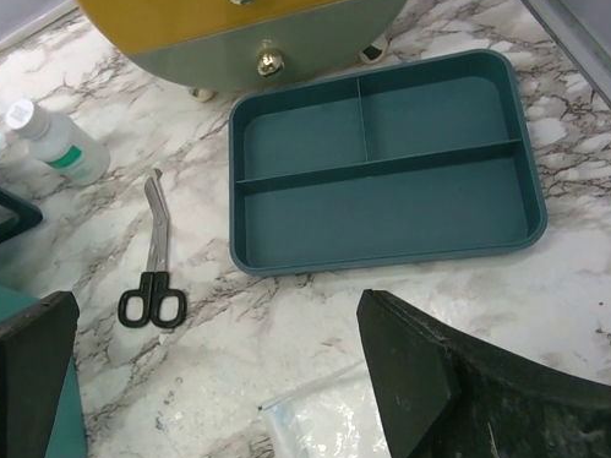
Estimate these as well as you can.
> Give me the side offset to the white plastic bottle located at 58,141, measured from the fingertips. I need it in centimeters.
Left: 14.2 centimetres.
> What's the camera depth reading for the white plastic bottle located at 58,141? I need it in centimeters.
40.5 centimetres.
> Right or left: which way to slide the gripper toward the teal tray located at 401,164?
Right.
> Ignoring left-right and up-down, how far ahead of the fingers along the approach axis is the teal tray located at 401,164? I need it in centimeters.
19.1 centimetres.
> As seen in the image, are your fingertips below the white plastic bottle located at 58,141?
Yes.
